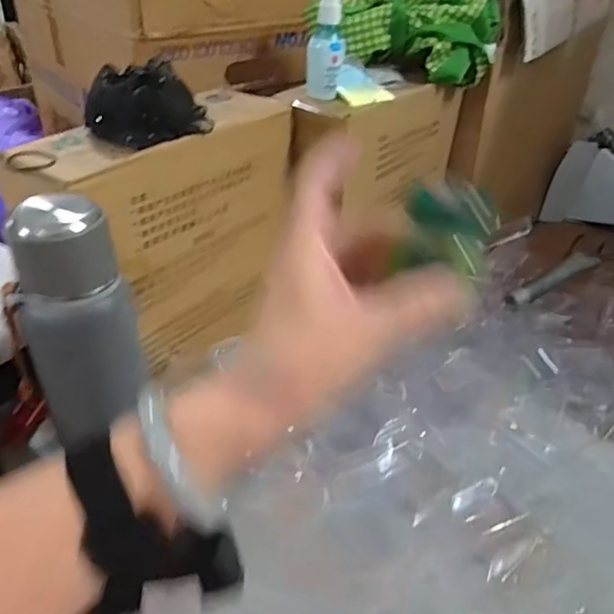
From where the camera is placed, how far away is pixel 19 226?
355mm

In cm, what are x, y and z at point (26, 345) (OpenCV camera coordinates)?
(-20.9, 2.8, 39.4)

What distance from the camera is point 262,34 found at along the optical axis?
780 millimetres

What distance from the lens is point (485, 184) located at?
89.0 cm

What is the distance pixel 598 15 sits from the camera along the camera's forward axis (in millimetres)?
883

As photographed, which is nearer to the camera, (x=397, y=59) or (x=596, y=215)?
(x=397, y=59)

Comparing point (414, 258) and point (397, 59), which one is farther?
point (397, 59)

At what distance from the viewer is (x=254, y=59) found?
79.3 cm

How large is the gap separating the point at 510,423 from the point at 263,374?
447 mm

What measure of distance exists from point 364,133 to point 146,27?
0.320 m

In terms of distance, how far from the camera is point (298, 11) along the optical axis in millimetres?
787

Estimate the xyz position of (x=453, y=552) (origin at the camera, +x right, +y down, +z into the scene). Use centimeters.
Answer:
(12.3, 20.8, 46.4)

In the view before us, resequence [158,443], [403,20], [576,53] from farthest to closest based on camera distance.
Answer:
1. [576,53]
2. [403,20]
3. [158,443]

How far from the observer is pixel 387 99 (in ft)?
2.078

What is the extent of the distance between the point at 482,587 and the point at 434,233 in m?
0.330

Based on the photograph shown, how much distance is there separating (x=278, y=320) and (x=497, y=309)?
0.506 metres

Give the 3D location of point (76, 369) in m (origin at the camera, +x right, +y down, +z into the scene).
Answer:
(-0.175, 0.048, 0.404)

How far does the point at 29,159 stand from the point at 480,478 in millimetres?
504

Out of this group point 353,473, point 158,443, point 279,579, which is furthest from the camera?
point 353,473

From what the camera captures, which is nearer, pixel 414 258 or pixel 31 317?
pixel 414 258

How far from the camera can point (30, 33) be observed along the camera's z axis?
1.025 metres

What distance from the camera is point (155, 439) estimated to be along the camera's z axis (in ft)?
0.780

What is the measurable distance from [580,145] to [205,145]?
75.1cm
